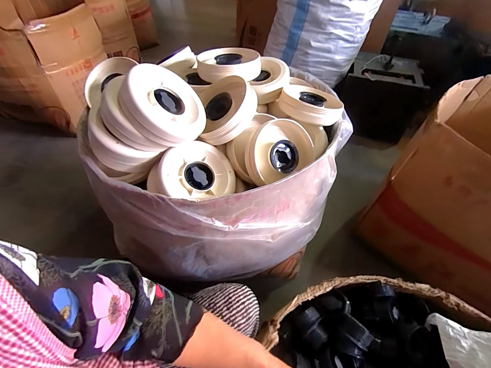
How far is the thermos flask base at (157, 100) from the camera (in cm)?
47.4
